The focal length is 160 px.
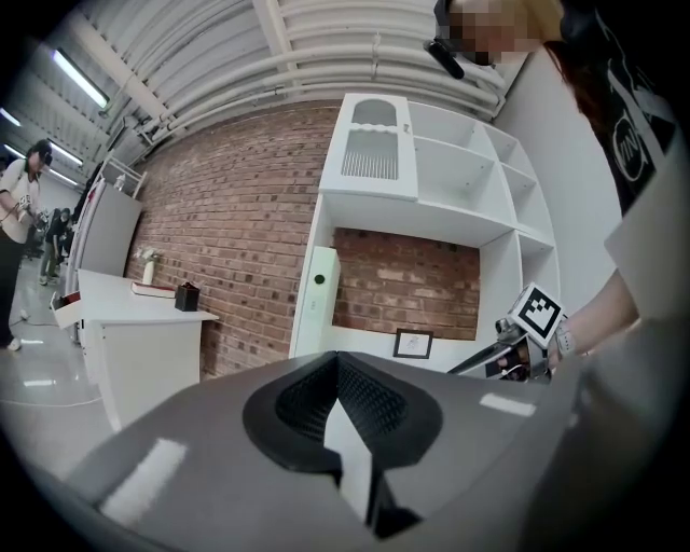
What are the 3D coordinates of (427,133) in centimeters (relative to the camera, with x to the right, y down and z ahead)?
(47.6, -77.3, 66.8)

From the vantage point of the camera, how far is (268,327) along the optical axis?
0.731 m

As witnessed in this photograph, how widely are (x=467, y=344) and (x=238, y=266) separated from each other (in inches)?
45.99

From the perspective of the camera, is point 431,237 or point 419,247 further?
point 419,247

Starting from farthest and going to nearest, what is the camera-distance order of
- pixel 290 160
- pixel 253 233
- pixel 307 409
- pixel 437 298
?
pixel 290 160, pixel 253 233, pixel 437 298, pixel 307 409

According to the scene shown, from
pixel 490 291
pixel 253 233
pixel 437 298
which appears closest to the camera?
pixel 490 291

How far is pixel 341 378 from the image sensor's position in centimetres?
9.8

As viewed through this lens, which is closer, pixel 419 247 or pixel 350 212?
pixel 350 212

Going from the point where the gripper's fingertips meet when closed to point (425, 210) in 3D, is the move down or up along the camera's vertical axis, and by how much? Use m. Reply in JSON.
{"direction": "up", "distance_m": 0.255}

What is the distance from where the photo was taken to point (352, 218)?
0.618 metres

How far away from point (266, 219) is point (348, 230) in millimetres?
458

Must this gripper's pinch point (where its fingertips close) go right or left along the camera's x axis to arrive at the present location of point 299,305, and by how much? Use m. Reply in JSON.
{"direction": "left", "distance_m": 0.117}

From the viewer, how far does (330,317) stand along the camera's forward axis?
52.6cm

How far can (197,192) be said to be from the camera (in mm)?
938

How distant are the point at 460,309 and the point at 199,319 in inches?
49.10

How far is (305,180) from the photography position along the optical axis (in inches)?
33.38

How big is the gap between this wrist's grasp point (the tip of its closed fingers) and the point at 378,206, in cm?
49.2

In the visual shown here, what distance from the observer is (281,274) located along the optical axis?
2.521 ft

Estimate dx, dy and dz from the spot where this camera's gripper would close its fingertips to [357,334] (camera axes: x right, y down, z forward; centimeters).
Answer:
(5.6, 19.0, 50.5)

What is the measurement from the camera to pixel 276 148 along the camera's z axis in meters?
0.925

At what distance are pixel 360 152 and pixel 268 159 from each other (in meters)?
0.783

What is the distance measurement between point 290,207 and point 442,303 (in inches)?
35.75

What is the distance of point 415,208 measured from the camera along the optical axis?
0.474 metres

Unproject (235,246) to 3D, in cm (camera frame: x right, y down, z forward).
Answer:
(-59.5, -15.1, 82.0)

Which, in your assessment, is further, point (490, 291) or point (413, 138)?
point (490, 291)

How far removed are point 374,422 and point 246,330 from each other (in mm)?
865

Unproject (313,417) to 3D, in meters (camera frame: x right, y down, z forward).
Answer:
(-0.016, 0.084, 0.075)
